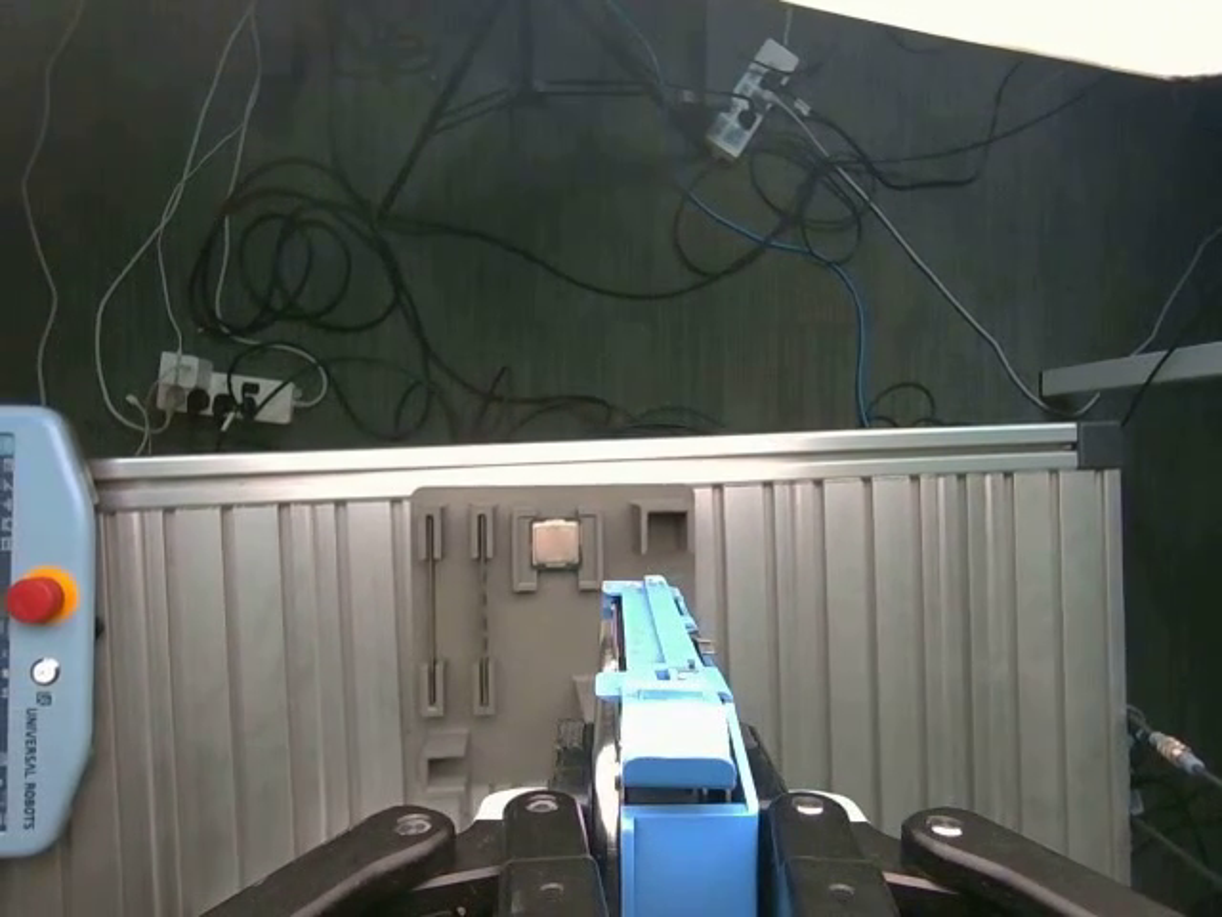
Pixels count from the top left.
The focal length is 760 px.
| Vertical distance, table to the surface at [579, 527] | 1.7 centimetres |
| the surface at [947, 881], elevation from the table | 46.6 centimetres |
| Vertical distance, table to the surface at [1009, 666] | 0.0 centimetres |
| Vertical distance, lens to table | 56.4 centimetres |
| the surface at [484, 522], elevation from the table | 2.2 centimetres |
